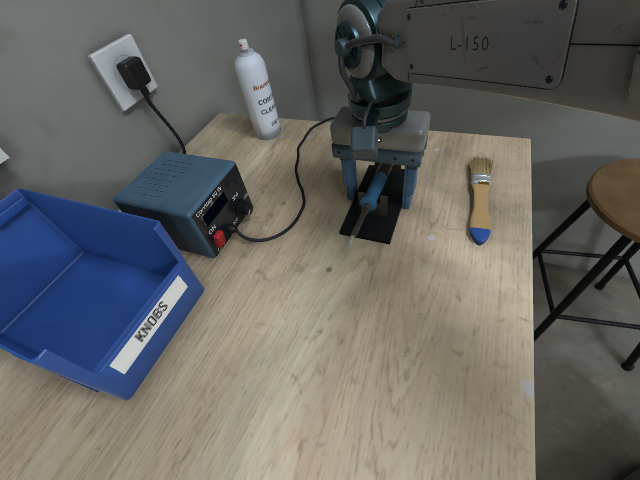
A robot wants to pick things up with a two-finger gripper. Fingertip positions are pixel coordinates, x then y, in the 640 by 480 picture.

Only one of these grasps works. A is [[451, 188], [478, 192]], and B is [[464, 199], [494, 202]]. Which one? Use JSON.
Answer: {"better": "B", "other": "finger_hits_object"}

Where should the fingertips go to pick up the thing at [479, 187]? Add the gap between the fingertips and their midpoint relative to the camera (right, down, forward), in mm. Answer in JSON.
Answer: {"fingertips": [[462, 196], [497, 200]], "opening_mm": 45, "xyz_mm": [222, -58, 452]}

